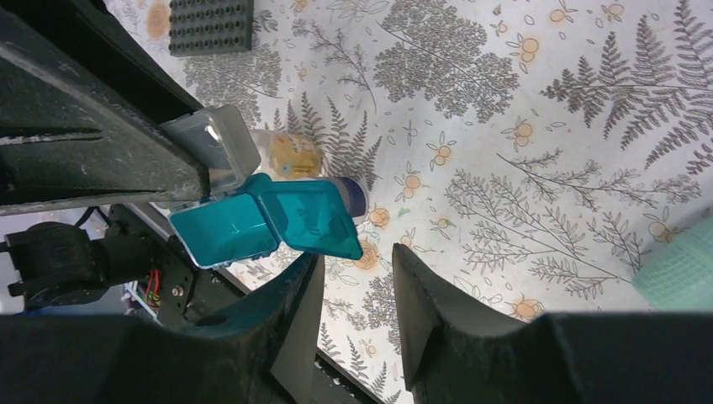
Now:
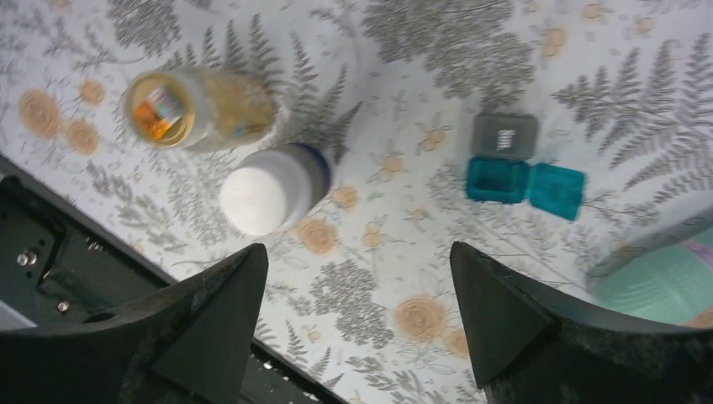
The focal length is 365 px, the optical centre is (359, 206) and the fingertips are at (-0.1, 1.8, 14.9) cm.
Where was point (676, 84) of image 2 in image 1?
[667, 52]
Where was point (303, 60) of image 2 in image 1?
[337, 115]
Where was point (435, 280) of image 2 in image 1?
[468, 286]
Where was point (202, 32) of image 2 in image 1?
[272, 113]
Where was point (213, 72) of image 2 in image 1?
[274, 134]
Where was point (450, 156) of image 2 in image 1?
[459, 166]
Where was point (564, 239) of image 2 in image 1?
[593, 229]
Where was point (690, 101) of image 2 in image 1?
[692, 63]
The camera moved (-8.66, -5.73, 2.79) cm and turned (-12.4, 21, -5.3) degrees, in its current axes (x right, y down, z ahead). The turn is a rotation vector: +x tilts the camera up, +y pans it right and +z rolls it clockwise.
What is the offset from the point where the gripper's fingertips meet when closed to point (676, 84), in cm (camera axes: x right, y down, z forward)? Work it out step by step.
Same point in image 1: (667, 52)
Lens distortion: small
Corrected for the turn = (667, 52) rotated by (12.4, -21, 5.3) degrees = (517, 15)
Shift in x = 517 - 676 = -159 px
Pixels from centre = 517 - 359 = 158 px
Depth = (focal length · move right - pixels from centre · move ahead) / shift = (365 · (-8.66) - 158 · 2.79) / (-159) = (-3160.9 - 440.82) / (-159) = -3601.72 / (-159) = 22.7 cm
Right of the camera ≈ 20.0 cm
Down from the camera ≈ -7.6 cm
From the fingertips = (right, down, depth) - fingertips = (20.0, -7.6, 22.7) - (-0.1, 1.8, 14.9) = (20.1, -9.4, 7.8) cm
Would the fingertips close on that exact spot? no
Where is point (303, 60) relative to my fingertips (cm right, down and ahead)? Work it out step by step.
Same point in image 1: (337, 115)
Lens distortion: small
Corrected for the turn = (337, 115) rotated by (12.4, -21, 5.3) degrees = (199, 1)
Shift in x = 199 - 303 = -104 px
Pixels from centre = 199 - 359 = -160 px
Depth = (focal length · move right - pixels from centre · move ahead) / shift = (365 · (-8.66) - (-160) · 2.79) / (-104) = (-3160.9 - (-446.4)) / (-104) = -2714.5 / (-104) = 26.1 cm
Right of the camera = (x - centre x) · depth / focal length = (303 - 359) · 26.1 / 365 = -4.0 cm
Down from the camera = (y - centre y) · depth / focal length = (60 - 206) · 26.1 / 365 = -10.4 cm
From the fingertips = (right, down, depth) - fingertips = (-4.0, -10.4, 26.1) - (-0.1, 1.8, 14.9) = (-3.9, -12.2, 11.2) cm
Would the fingertips close on that exact spot? no
